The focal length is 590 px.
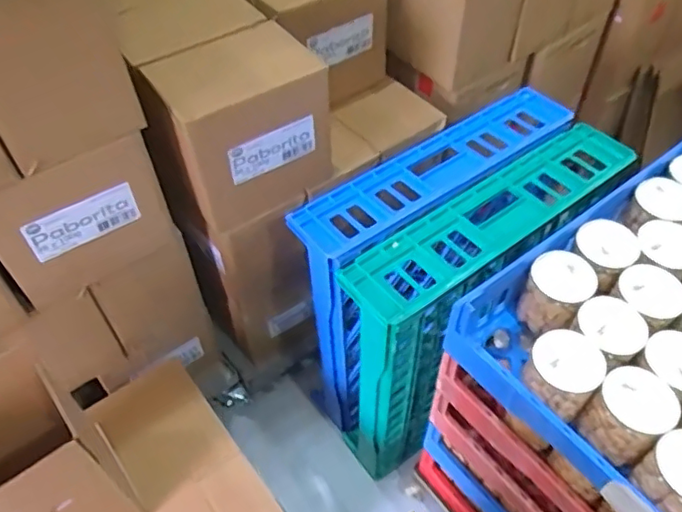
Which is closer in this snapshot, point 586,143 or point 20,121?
point 20,121

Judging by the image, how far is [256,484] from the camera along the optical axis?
3.721 feet

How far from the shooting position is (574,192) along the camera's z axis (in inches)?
45.29

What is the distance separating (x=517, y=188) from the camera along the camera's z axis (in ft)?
3.756

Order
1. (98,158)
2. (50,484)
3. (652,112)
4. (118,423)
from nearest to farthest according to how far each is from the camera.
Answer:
(50,484)
(98,158)
(118,423)
(652,112)

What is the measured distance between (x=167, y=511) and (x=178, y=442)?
0.136 metres

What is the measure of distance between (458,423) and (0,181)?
2.936 feet

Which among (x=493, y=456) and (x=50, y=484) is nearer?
(x=50, y=484)

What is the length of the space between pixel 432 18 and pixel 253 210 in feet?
1.996

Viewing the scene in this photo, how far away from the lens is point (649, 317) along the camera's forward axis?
908 mm

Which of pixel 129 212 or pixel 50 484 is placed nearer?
pixel 50 484

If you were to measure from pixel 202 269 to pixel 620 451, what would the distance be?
854 mm

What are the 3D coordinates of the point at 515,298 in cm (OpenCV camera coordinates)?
(29.6, 7.2, 100.7)

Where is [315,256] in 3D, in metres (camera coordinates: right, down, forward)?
(-0.046, 0.001, 1.079)

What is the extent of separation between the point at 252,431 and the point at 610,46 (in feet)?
5.033

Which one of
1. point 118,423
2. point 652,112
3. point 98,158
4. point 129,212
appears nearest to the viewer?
point 98,158

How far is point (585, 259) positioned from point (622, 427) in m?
0.273

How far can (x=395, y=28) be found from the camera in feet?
4.645

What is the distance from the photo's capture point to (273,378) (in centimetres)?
161.1

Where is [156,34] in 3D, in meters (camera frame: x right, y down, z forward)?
(-0.341, -0.409, 1.096)

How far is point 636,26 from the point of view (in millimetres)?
1736

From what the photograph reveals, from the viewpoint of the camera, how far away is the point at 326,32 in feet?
4.143

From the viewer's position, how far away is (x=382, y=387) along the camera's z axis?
1.140m
